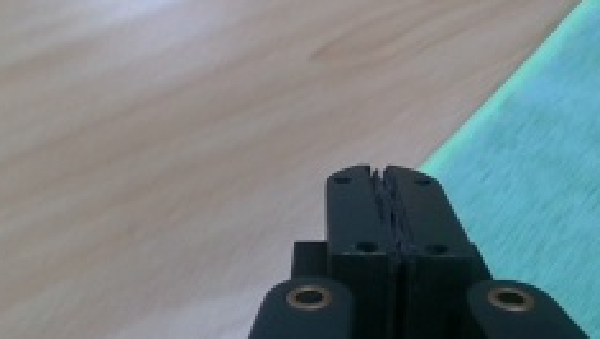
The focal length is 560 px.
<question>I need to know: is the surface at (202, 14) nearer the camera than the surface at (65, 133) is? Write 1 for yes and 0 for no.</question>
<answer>0</answer>
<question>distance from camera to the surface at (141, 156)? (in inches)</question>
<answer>6.8 in</answer>
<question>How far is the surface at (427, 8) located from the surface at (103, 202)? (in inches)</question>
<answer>5.4 in</answer>
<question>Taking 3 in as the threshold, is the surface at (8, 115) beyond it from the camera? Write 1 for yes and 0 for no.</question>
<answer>1</answer>
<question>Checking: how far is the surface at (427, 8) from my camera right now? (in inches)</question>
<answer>8.4 in</answer>
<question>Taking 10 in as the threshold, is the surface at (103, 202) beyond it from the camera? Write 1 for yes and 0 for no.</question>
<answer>0</answer>
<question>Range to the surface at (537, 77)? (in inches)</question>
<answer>7.7 in</answer>
